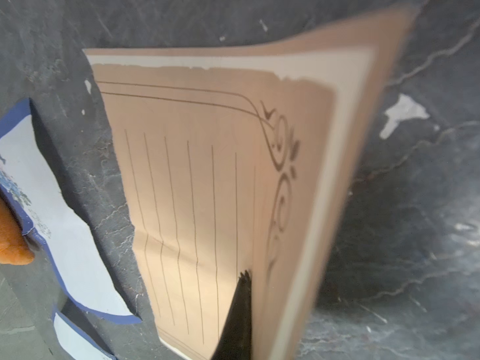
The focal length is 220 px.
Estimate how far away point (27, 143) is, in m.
0.152
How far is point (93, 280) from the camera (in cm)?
18.1
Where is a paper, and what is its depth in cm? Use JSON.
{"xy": [23, 172], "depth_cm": 17.2}
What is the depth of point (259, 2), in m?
0.062
